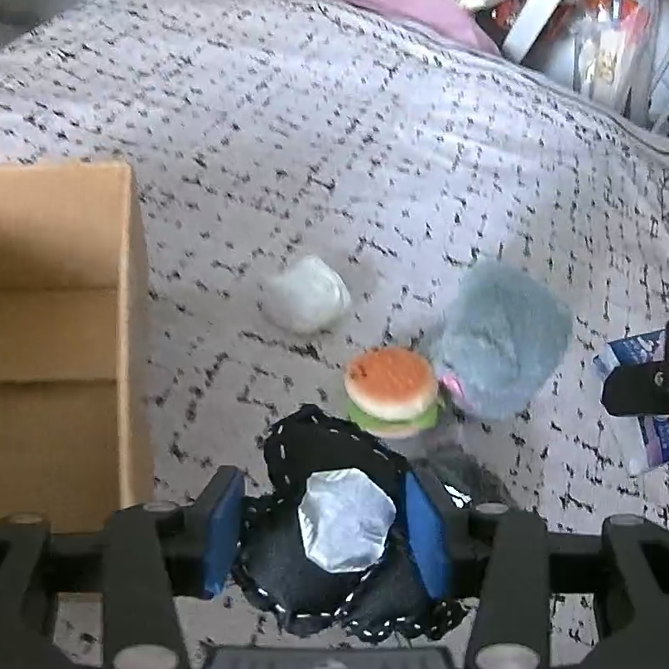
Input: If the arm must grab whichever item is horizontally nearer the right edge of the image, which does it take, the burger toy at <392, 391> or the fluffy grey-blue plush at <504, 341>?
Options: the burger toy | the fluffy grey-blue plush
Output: the fluffy grey-blue plush
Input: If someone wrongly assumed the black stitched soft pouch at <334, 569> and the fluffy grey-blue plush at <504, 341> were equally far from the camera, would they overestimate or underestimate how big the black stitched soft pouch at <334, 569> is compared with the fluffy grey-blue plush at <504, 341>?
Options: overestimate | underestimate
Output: overestimate
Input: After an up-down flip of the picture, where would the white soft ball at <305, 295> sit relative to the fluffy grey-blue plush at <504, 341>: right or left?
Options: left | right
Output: left
